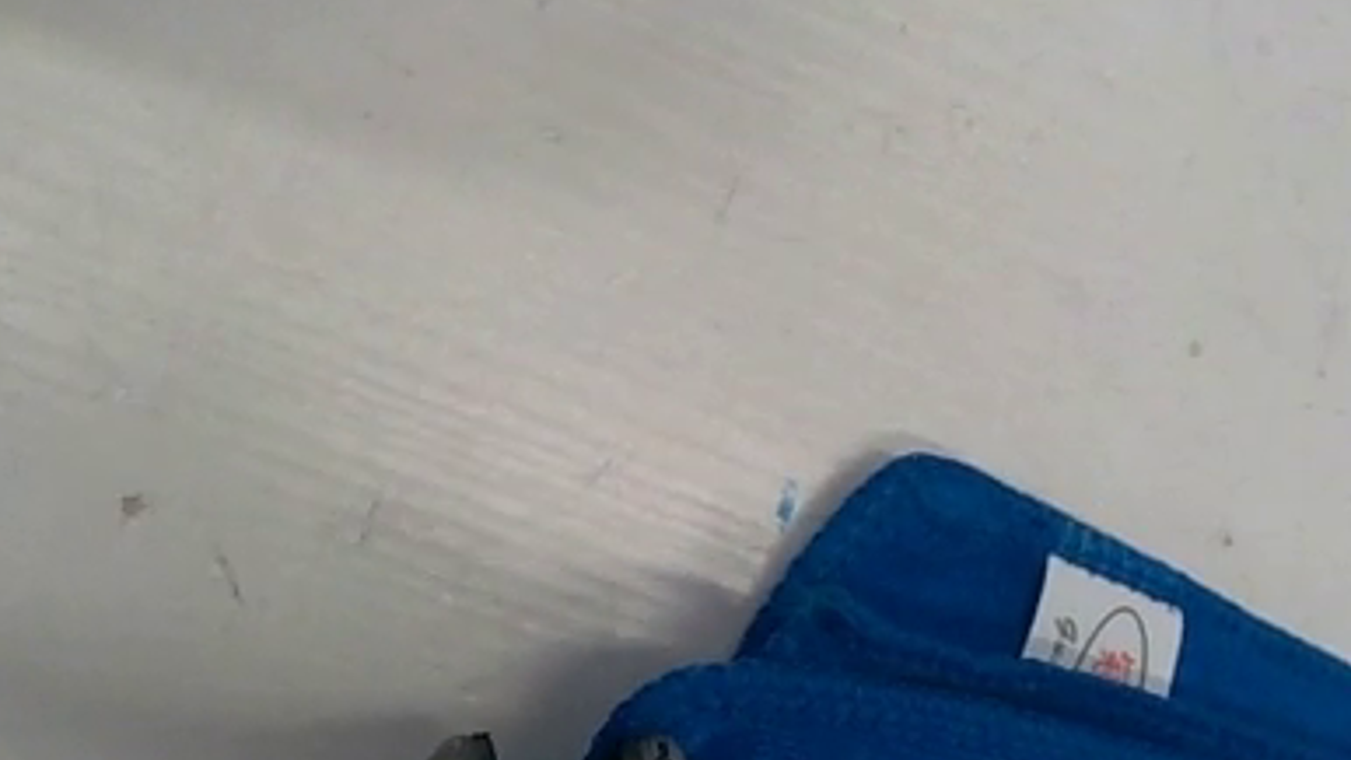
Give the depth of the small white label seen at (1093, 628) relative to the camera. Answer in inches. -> roughly 7.1 inches
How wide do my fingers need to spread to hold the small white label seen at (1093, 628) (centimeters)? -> roughly 1.2 centimeters
